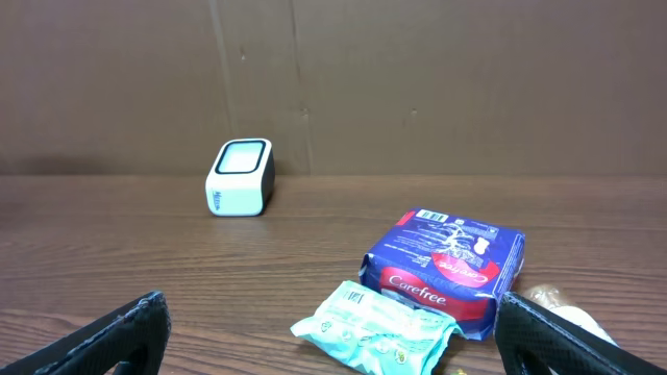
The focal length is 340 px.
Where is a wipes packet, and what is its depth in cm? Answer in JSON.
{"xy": [386, 338], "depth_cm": 27.1}
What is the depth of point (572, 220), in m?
0.45
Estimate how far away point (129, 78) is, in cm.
65.5
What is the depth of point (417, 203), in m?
0.52
